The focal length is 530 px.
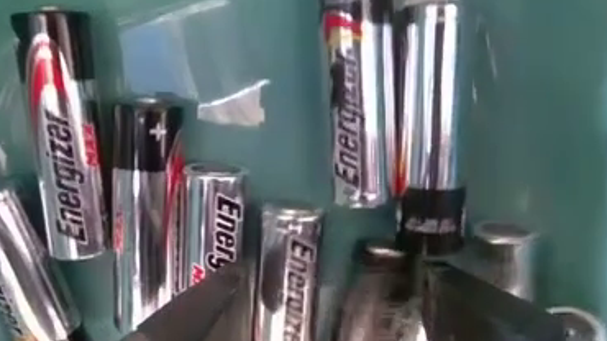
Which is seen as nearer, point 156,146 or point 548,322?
point 548,322

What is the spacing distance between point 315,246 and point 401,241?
0.055 feet

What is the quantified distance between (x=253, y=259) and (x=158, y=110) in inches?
1.36

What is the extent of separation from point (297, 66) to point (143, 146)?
34mm

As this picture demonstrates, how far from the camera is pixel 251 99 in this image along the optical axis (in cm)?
10.7

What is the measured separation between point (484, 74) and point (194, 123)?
0.059m

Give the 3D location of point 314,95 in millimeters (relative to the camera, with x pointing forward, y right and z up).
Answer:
(107, 2, 15)

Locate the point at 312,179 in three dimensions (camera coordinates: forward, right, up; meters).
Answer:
(0.110, 0.002, -0.002)

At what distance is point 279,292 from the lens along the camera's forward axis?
103 mm

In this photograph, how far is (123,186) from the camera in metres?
0.100

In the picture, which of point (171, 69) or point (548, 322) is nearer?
point (548, 322)

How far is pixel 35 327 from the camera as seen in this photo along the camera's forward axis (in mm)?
114

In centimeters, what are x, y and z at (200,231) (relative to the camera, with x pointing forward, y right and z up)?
(10.1, -2.0, -1.2)

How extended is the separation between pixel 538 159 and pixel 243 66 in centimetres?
6.4

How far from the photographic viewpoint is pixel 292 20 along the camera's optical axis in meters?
0.105

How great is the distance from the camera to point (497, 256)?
105 mm

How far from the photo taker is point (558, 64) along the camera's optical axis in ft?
0.352

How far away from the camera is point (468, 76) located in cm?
10.4

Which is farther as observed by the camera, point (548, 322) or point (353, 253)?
point (353, 253)

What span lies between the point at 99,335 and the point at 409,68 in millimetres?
90

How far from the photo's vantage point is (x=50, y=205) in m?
0.101
